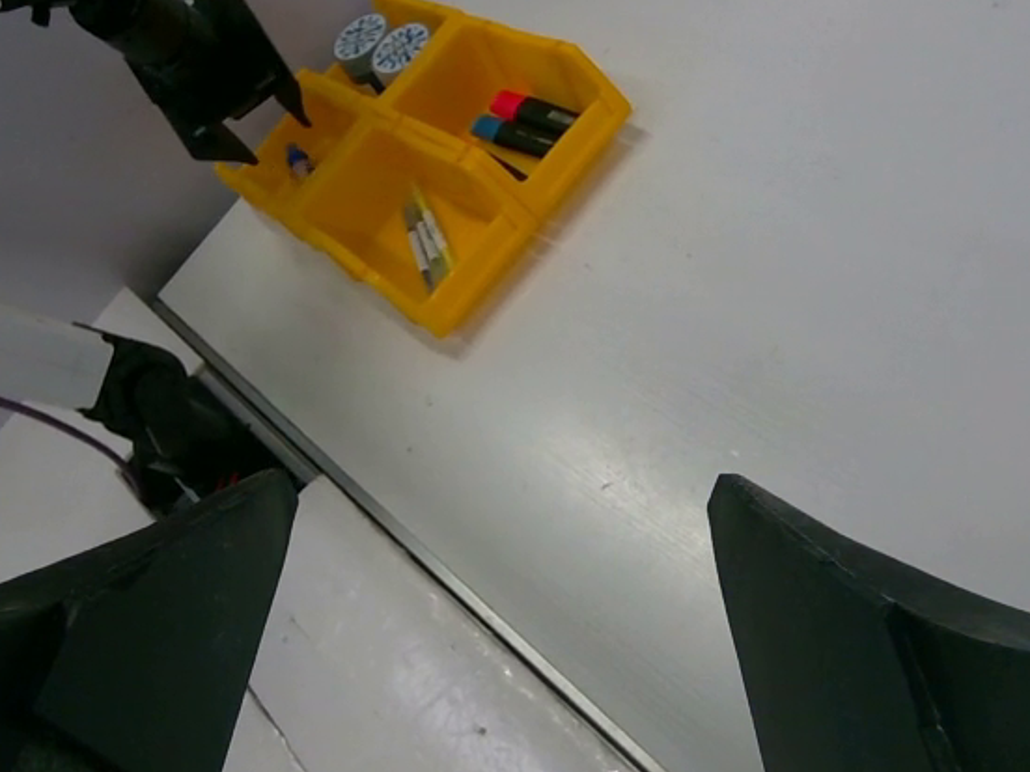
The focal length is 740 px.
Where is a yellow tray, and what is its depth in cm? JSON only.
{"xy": [379, 148], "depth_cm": 63.1}
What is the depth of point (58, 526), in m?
0.678
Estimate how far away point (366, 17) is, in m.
0.704
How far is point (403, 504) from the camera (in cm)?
53.7
